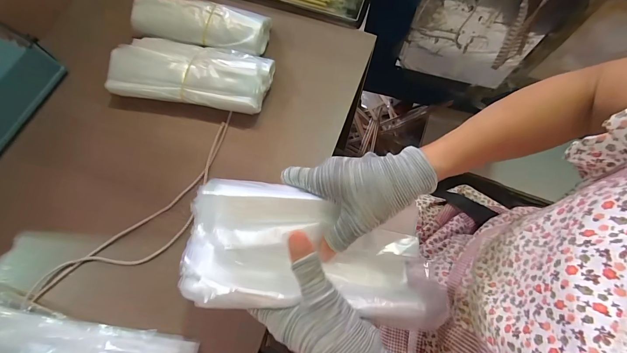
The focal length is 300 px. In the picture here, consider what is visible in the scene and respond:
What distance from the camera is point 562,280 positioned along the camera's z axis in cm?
17.5

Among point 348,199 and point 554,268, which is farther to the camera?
point 348,199

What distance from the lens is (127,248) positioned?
360 millimetres

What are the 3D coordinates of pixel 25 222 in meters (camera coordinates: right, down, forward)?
(-0.358, 0.057, 0.371)

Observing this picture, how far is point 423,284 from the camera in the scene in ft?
1.026

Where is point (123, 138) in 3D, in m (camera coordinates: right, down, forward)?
(-0.268, -0.053, 0.421)

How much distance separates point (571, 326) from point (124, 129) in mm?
507

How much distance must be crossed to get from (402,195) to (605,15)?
60.0 centimetres

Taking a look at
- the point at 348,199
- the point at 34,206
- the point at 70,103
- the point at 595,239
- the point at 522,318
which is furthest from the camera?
the point at 70,103

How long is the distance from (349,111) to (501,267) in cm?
28.4

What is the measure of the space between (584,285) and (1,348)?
461mm

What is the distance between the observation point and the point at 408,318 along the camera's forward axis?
271 millimetres

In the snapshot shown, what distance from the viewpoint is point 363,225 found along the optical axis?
266 millimetres

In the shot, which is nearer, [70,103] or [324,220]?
[324,220]

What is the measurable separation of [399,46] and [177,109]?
1.741 feet

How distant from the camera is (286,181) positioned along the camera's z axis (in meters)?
0.294

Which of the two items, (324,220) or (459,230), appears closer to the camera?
(324,220)

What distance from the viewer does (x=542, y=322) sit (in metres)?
0.178

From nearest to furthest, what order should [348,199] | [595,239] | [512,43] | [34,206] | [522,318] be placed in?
[595,239], [522,318], [348,199], [34,206], [512,43]

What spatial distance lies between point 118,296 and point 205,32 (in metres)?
0.375

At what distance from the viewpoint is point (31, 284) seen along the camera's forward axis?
34.4cm

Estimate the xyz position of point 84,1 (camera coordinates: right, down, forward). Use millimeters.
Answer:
(-374, -285, 487)

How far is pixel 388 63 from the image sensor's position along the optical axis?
2.472ft
